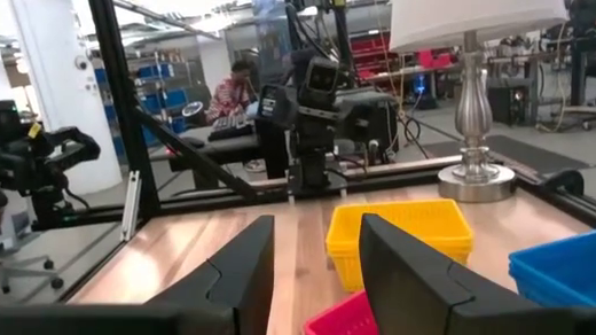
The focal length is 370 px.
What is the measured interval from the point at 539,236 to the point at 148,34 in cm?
485.6

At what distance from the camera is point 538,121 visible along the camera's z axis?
14.421 ft

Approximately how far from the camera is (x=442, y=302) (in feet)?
0.208

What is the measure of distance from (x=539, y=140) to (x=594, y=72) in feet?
3.462

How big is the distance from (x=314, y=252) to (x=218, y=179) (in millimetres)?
352

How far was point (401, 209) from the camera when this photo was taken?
0.501m

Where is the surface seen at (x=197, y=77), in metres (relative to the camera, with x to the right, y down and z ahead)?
(-1.283, -1.145, 4.649)

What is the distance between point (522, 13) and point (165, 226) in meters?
0.691

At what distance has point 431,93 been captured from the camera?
434.2cm

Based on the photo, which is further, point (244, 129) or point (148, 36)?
point (148, 36)

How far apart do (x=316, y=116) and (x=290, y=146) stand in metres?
0.181

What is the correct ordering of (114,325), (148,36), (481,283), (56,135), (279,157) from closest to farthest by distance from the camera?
1. (114,325)
2. (481,283)
3. (56,135)
4. (279,157)
5. (148,36)

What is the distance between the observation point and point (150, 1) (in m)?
4.378

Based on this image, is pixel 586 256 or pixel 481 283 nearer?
pixel 481 283

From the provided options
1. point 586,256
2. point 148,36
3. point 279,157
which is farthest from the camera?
point 148,36

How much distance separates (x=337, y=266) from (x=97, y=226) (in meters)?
0.646

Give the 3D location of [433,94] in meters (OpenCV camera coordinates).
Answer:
(1.561, -0.842, 4.345)

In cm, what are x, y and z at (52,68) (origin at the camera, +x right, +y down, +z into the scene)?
(-245.0, -98.7, 354.1)

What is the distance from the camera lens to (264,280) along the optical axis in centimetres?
7.9

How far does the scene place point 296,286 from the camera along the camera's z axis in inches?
18.13

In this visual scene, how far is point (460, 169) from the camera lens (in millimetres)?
695

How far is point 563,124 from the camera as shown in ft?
13.987

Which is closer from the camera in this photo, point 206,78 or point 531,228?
point 531,228
